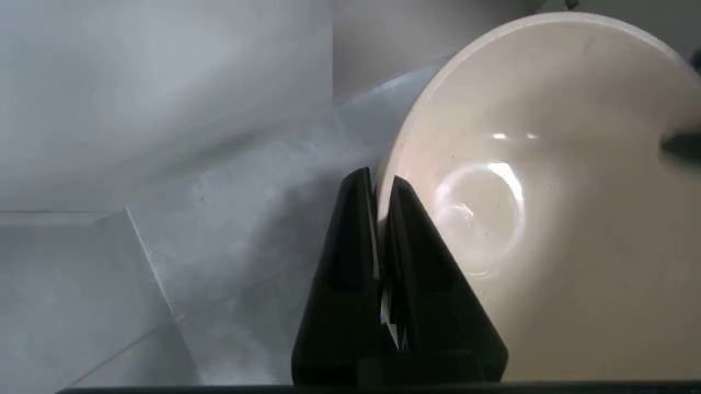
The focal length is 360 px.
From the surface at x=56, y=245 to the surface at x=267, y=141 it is thirty-three centimetres.
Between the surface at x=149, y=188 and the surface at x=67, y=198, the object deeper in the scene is the surface at x=149, y=188.
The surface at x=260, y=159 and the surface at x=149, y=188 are twenty-one centimetres apart.
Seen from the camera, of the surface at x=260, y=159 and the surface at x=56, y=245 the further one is the surface at x=260, y=159.
